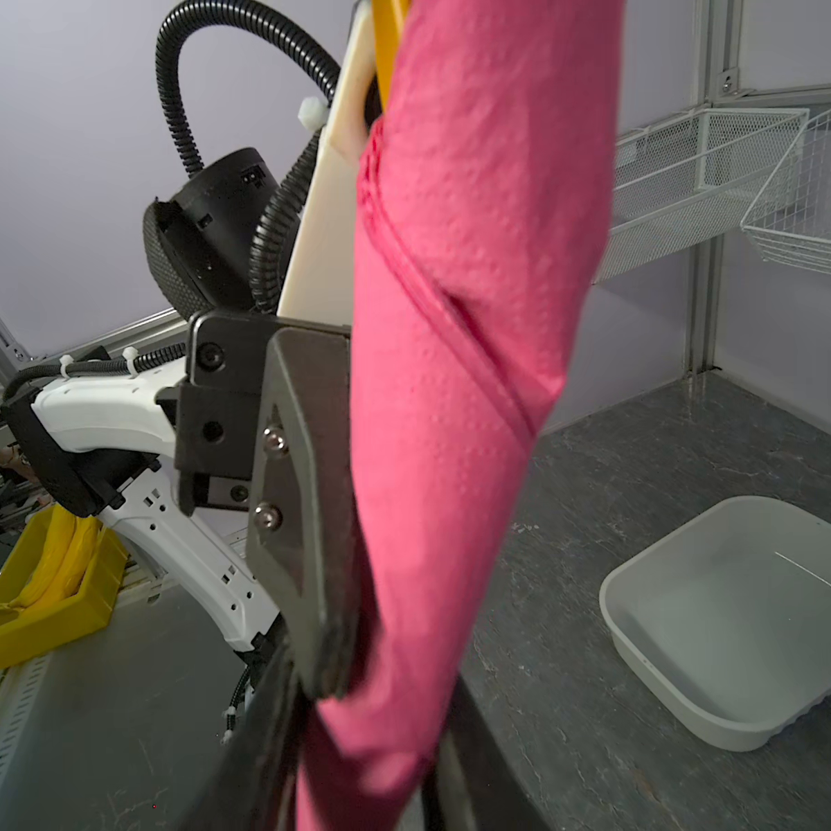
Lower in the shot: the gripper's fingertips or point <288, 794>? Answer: point <288, 794>
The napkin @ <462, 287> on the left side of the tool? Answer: no
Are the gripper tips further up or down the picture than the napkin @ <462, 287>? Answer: down
